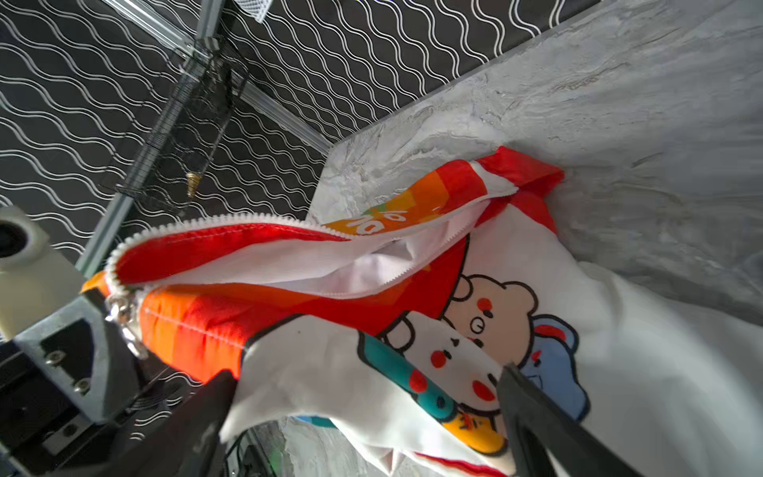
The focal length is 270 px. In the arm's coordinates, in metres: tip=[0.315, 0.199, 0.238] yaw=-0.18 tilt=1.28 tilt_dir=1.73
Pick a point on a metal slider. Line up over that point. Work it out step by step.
Metal slider: pixel (121, 314)
Spot straight below the gripper: (568, 420)
Gap right in the image ≈ -0.087 m
Gap up in the image ≈ 0.031 m
Image right, in the arm's axes = (cos(yaw), sin(yaw)) = (cos(-0.18), sin(-0.18)) = (0.984, -0.179)
Image up, in the arm's axes = (-sin(yaw), cos(yaw)) = (0.179, 0.984)
Move = gap right · image right + gap up · image up = -0.087 · (0.984, -0.179) + 0.031 · (0.179, 0.984) = (-0.080, 0.046) m
Target = tip + move = (0.315, 0.199) + (-0.080, 0.046) = (0.235, 0.245) m
Distance to move = √((-0.080)² + 0.046²) = 0.092 m
Lined up before the move (within 0.02 m)? 0.092 ≥ 0.02, so no
